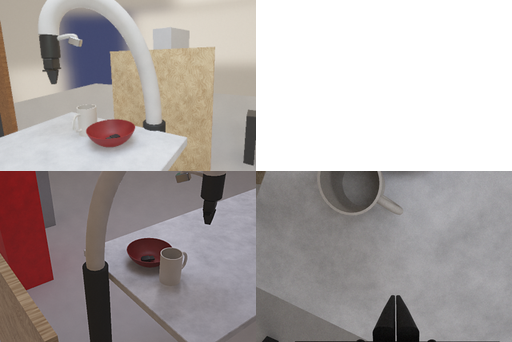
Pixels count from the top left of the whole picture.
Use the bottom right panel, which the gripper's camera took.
1. Left or right: where is the mug at column 355, row 191 relative to the jaws?
left
2. Along the approach direction, how far is the mug at column 355, row 191 past the fingertips? A rough figure will do.
20 cm
